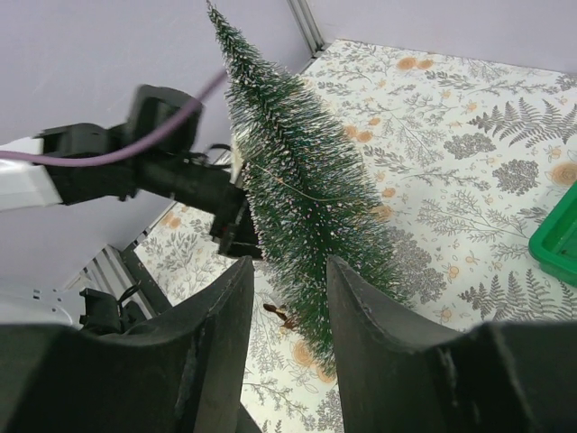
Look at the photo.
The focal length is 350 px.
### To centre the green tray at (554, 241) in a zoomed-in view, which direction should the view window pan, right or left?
Right.

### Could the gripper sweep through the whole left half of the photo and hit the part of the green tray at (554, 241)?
No.

